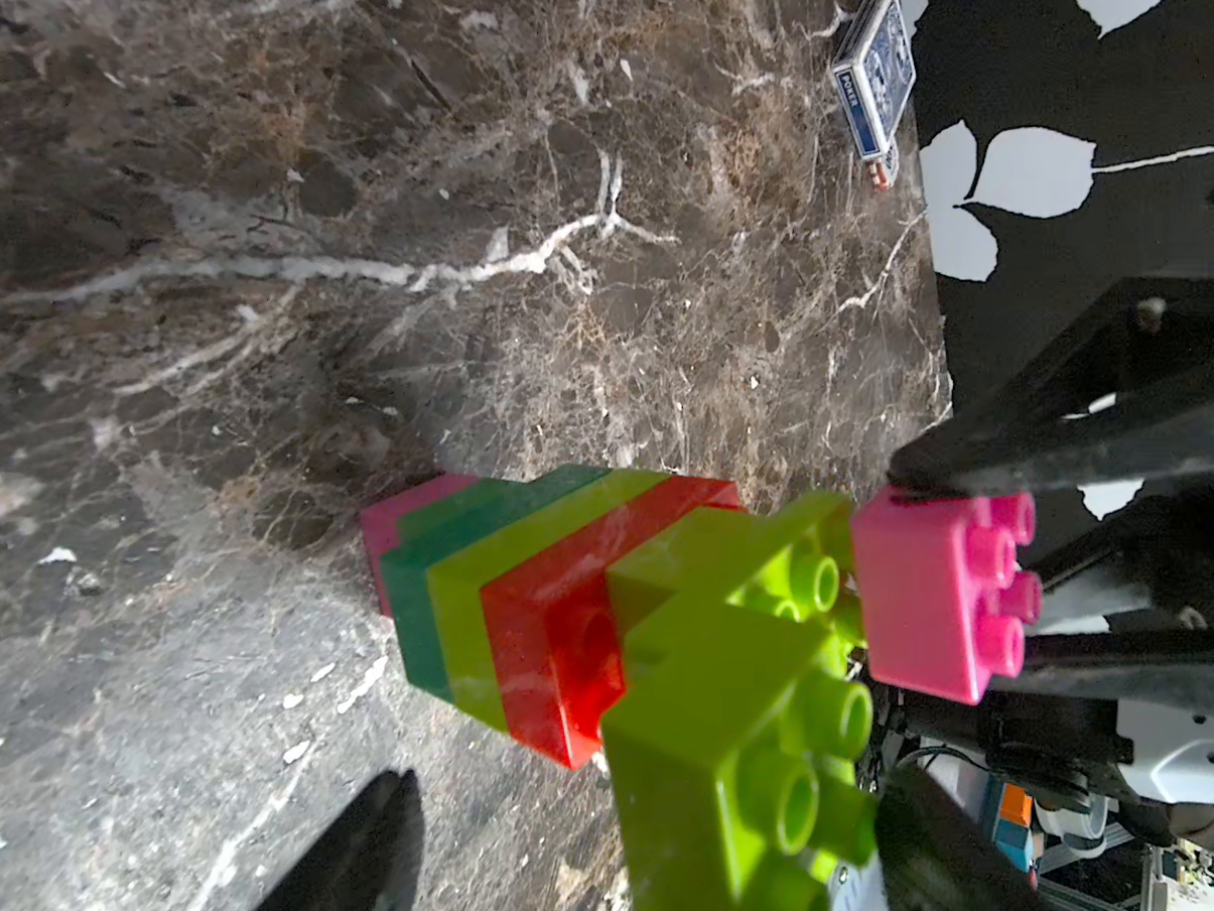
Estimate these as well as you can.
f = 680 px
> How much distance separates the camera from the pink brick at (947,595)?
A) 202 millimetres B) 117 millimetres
B)
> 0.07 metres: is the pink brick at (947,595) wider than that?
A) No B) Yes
A)
